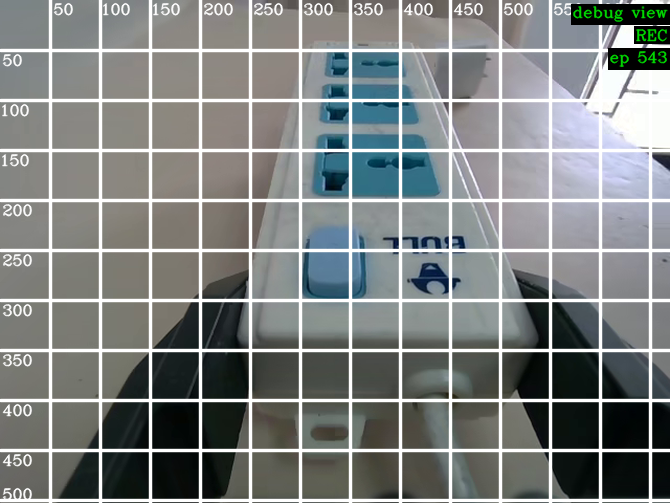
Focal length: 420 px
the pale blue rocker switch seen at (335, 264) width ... 1cm.
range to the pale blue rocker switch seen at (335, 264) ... 8cm.
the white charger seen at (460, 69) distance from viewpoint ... 27cm.
